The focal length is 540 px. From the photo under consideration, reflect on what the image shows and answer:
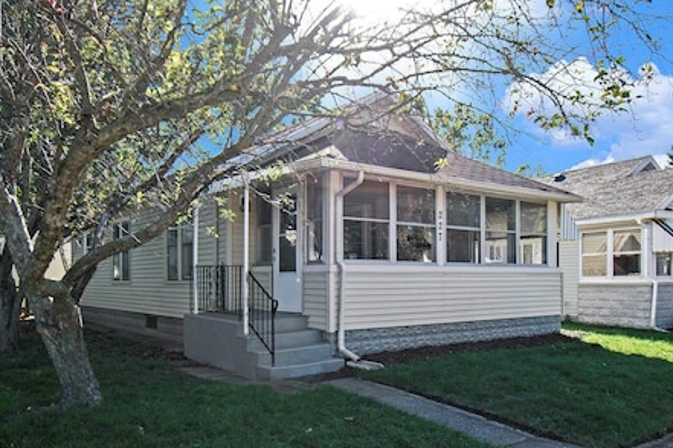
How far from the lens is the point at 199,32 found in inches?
171

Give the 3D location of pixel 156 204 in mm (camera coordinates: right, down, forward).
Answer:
(-2243, -231, 6761)

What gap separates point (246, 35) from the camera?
14.2 feet

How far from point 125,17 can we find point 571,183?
16.3 metres

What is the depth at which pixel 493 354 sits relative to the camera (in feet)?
28.2

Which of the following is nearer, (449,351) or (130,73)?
(130,73)

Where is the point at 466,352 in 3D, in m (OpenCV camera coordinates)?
(2.12, 2.12, 8.81)

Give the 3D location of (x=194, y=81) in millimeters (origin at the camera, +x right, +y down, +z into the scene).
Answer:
(-1148, -1148, 4437)

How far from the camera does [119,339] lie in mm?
11869

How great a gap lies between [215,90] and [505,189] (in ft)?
25.2

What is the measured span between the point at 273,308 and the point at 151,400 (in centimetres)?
220

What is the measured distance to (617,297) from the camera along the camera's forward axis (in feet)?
46.8

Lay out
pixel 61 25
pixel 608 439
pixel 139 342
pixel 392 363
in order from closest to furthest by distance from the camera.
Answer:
1. pixel 61 25
2. pixel 608 439
3. pixel 392 363
4. pixel 139 342

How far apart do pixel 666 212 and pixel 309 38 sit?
1252 cm

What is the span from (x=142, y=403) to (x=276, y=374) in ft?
6.88

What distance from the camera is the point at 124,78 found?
4.29 meters

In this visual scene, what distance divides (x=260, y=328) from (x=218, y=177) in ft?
10.3

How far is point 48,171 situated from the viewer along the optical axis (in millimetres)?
7831

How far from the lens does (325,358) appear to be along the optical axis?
26.1 feet

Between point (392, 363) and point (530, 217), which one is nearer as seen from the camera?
point (392, 363)

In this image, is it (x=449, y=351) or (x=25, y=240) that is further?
(x=449, y=351)

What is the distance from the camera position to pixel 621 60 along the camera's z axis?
167 inches

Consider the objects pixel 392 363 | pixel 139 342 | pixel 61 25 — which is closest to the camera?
pixel 61 25
